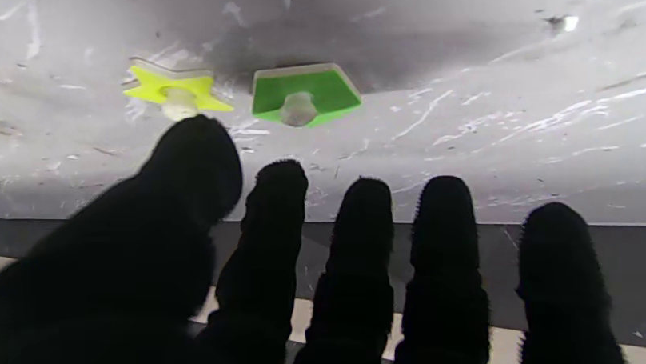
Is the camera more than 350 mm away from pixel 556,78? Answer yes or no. No.
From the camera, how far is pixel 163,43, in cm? I'd say 14.1 cm.
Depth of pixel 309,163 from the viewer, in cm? It's roughly 25.8 cm from the lens.
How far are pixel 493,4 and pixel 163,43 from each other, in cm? 10.1 cm or so.
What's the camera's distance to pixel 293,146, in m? Close to 0.232 m.
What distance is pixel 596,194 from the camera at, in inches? 10.8 in from the camera.
